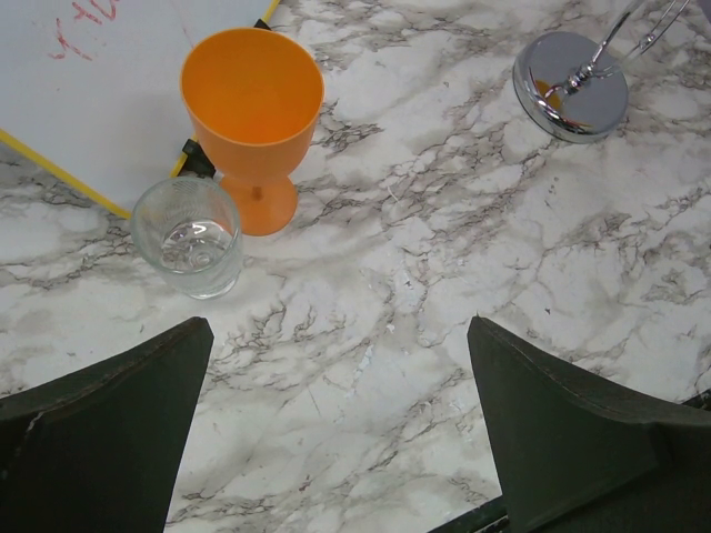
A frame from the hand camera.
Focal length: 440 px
Query: In the camera image, which side of the marble seen at (442,213) is the gripper on: left or right?
Result: left
Query: Getting the marble seen at (442,213) to the orange cup seen at (250,83) means moving it which way on screen, right or left?
Result: left
Query: To get the marble seen at (442,213) onto the orange cup seen at (250,83), is the required image direction down or up?
Result: up
